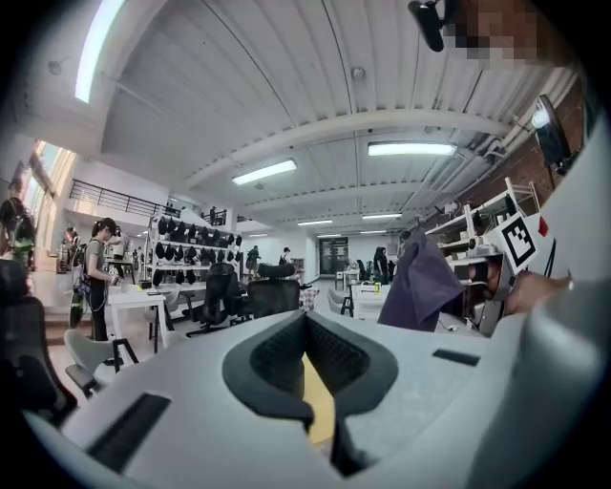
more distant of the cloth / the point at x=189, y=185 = point at x=189, y=185
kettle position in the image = No kettle in this image.
